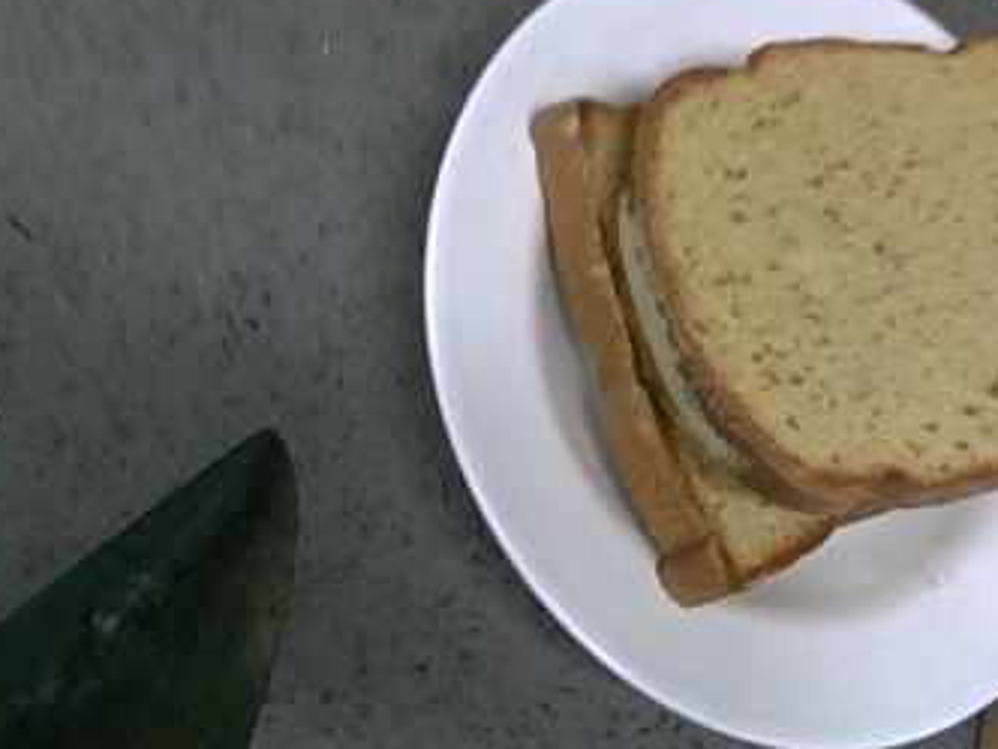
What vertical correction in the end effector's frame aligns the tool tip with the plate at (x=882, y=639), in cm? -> Shift 14.7 cm down.
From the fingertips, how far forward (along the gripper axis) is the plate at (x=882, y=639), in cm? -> Approximately 12.2 cm.
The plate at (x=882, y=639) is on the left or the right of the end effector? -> The plate at (x=882, y=639)? right.
